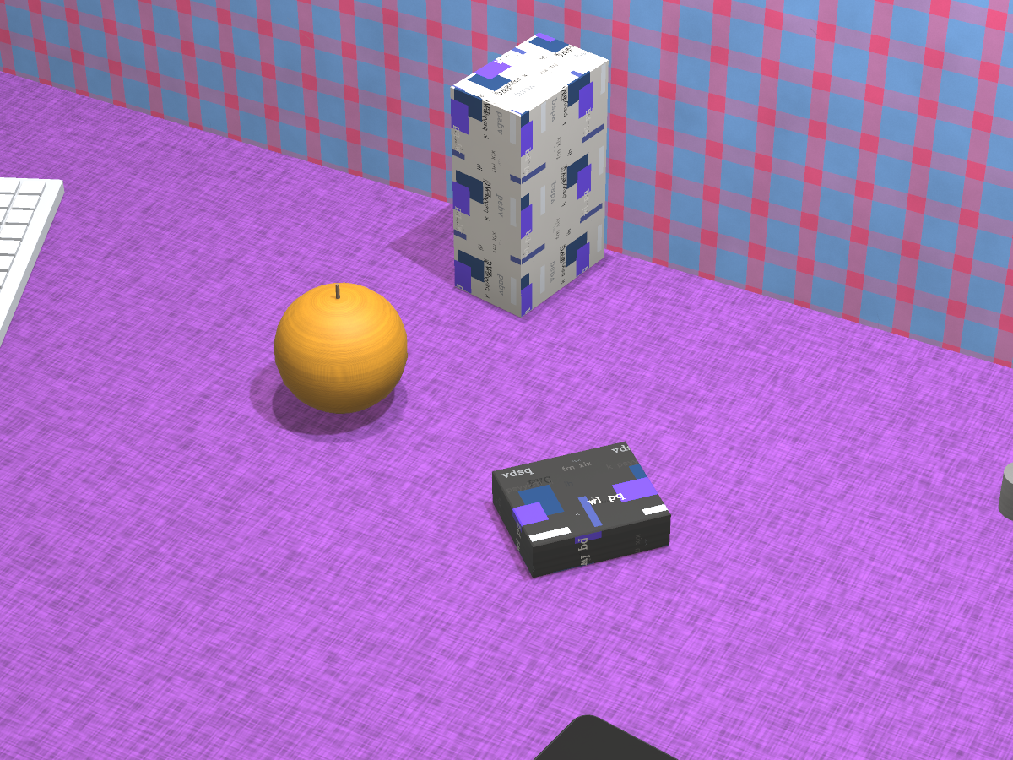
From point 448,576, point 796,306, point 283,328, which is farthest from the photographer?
point 796,306

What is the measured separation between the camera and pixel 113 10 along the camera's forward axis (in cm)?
196.7

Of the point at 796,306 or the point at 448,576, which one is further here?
the point at 796,306

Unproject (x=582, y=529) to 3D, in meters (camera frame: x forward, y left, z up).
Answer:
(1.349, -0.044, -0.087)

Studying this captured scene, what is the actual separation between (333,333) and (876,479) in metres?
0.344

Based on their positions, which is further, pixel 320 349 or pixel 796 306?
pixel 796 306

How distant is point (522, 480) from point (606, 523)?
0.063 m

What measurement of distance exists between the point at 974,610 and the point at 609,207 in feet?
1.936

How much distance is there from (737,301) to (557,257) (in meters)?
0.125

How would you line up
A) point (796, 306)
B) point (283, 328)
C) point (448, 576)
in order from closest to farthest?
point (448, 576), point (283, 328), point (796, 306)

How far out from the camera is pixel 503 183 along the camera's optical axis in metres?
1.504

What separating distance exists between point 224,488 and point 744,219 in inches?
20.79

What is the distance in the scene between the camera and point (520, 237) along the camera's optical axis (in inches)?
59.80

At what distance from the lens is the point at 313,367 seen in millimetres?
1430

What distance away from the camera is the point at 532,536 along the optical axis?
1344 millimetres

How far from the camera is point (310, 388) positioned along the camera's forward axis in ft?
4.723

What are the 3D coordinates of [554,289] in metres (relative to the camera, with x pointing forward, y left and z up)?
(1.577, -0.032, 0.062)

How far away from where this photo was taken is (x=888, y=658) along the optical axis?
130.0 cm

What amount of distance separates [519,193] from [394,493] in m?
0.220

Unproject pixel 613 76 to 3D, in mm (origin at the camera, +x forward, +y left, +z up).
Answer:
(1751, -80, 228)

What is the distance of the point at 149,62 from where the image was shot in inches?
77.94

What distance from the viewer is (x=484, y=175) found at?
1.512m

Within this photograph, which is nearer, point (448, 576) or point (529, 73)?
point (448, 576)
